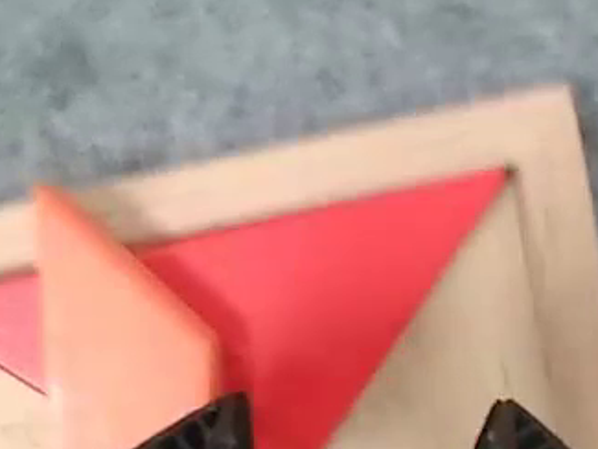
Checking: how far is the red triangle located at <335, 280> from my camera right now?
approx. 5.3 inches
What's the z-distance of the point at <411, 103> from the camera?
approx. 5.5 inches
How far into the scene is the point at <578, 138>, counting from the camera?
approx. 5.2 inches
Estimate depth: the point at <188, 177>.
approx. 5.4 inches
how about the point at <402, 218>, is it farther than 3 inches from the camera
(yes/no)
yes
